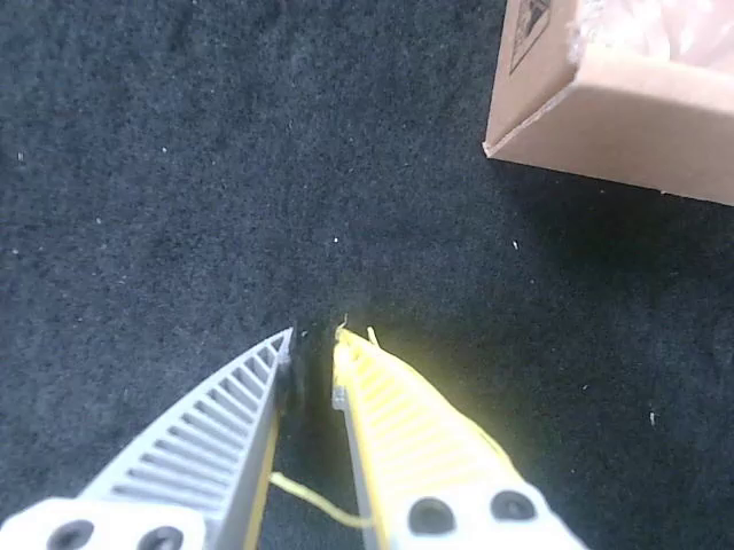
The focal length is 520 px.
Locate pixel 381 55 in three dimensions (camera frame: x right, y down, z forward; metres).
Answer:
(0.007, -0.057, 0.142)

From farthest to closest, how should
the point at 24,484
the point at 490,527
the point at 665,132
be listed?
the point at 24,484 > the point at 665,132 > the point at 490,527

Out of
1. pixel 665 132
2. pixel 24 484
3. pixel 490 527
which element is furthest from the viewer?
pixel 24 484

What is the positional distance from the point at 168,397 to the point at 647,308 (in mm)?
127

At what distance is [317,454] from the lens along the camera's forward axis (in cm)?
13.3

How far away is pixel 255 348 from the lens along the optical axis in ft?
0.39

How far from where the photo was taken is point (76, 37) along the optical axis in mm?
139

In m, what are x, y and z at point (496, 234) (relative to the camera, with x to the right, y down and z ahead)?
(0.038, -0.009, 0.139)

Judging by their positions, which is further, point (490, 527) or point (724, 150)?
point (724, 150)

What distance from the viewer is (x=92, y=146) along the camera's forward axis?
0.448ft

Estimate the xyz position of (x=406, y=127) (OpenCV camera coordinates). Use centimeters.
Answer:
(1.4, -3.8, 14.0)

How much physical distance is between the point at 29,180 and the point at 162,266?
0.04m

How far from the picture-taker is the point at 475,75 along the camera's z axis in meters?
0.14

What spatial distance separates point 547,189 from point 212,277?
9.2 cm

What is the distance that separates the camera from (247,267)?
5.34 inches

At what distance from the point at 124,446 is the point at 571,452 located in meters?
0.11

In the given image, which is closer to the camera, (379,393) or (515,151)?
(379,393)

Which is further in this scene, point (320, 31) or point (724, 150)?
point (320, 31)

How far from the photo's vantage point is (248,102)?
0.456 ft

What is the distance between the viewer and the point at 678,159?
0.368 feet

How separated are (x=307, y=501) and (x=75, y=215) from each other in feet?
0.31

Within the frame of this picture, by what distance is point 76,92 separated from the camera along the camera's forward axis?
0.452 feet

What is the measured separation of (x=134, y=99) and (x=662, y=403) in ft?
0.52
